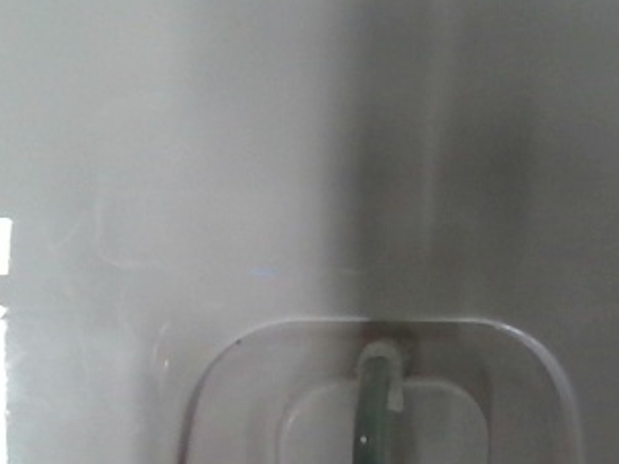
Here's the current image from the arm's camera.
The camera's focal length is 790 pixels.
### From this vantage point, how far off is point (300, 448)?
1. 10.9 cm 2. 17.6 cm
2

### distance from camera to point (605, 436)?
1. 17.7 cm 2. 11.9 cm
1

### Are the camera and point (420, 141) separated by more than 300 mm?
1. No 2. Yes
1

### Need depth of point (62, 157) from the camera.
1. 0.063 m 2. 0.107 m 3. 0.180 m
3

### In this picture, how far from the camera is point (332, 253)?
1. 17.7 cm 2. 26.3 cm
1

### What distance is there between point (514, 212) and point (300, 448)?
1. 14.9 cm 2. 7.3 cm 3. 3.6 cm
2

